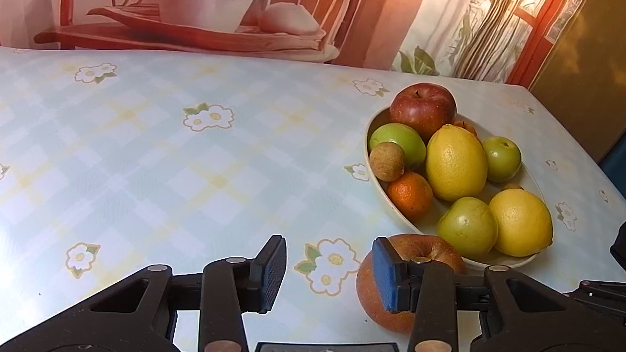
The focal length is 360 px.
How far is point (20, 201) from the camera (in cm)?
17.8
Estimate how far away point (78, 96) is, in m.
0.264
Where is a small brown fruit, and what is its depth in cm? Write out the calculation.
Position in the image: (386, 158)
Edge pixels: (387, 142), (387, 182)
Apparent span = 182 − 142 = 40 px
Actual span ≈ 2.9 cm
Depth = focal length × actual span / apparent span = 360 × 2.9 / 40 = 26.1 cm
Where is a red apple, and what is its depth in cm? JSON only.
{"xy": [423, 107], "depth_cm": 29.8}
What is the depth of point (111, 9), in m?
0.385
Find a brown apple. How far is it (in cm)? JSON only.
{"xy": [410, 245], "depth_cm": 19.1}
